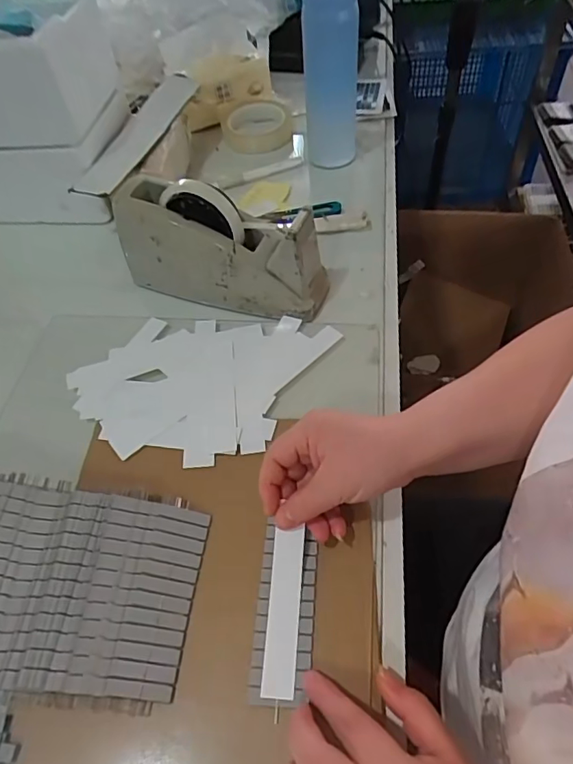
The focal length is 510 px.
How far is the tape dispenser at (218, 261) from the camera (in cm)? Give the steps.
Edges: (114, 220), (328, 276)
True span ≈ 22.5 cm
Span in pixels = sqrt((328 - 114)^2 + (276 - 220)^2) = 221 px
Distance from the camera = focal length * true span / span in pixels = 510 * 22.5 / 221 = 51.9 cm
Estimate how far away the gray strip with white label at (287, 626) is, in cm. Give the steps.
Edges: (293, 532), (275, 723)
True span ≈ 13.2 cm
Span in pixels = sqrt((293 - 275)^2 + (723 - 532)^2) = 192 px
Distance from the camera = focal length * true span / span in pixels = 510 * 13.2 / 192 = 35.1 cm
